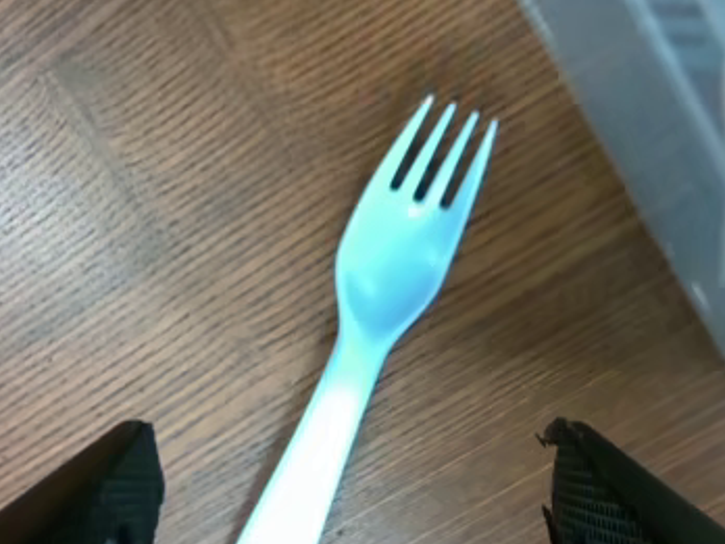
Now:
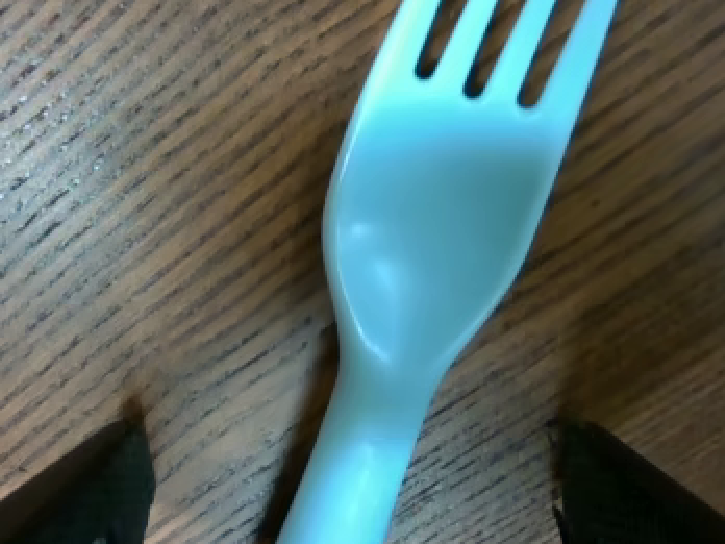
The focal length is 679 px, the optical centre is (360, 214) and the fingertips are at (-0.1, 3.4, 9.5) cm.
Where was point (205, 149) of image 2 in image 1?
[277, 213]
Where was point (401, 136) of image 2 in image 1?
[380, 217]
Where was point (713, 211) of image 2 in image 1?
[544, 272]
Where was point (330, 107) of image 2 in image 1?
[345, 198]
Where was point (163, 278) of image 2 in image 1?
[244, 281]
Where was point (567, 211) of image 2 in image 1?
[464, 264]
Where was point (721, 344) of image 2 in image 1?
[550, 349]
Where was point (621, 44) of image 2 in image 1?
[494, 182]
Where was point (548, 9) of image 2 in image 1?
[455, 162]
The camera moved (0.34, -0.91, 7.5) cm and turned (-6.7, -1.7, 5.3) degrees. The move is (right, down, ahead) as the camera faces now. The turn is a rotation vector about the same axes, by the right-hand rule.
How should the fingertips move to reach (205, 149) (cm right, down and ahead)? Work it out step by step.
Match in image 1: (277, 213)
Lens distortion: small
Without the rotation = (277, 213) rotated by (6.7, 1.7, -5.3) degrees = (293, 140)
Shift in x = 293 - 205 = 88 px
Pixels from centre = 293 - 360 = -67 px
Depth = (focal length * move right - pixels from centre * move ahead) / shift = (679 * 0.34 - (-67) * 7.5) / 88 = (230.86 - (-502.5)) / 88 = 733.36 / 88 = 8.3 cm
Right of the camera = (x - centre x) * depth / focal length = (205 - 360) * 8.3 / 679 = -1.9 cm
Down from the camera = (y - centre y) * depth / focal length = (149 - 214) * 8.3 / 679 = -0.8 cm
Offset = (right, down, depth) - fingertips = (-1.9, -0.8, 8.3) - (-0.1, 3.4, 9.5) = (-1.8, -4.2, -1.2) cm
Between the fingers? no
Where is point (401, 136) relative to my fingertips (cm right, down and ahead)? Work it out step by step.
Match in image 1: (380, 217)
Lens distortion: small
Without the rotation = (380, 217) rotated by (6.7, 1.7, -5.3) degrees = (397, 135)
Shift in x = 397 - 401 = -4 px, too small to triangulate
Estimated depth: about 8.0 cm
Right of the camera = (x - centre x) * depth / focal length = (401 - 360) * 8.0 / 679 = 0.5 cm
Down from the camera = (y - centre y) * depth / focal length = (136 - 214) * 8.0 / 679 = -0.9 cm
Offset = (right, down, depth) - fingertips = (0.5, -0.9, 8.0) - (-0.1, 3.4, 9.5) = (0.6, -4.3, -1.5) cm
Between the fingers? no
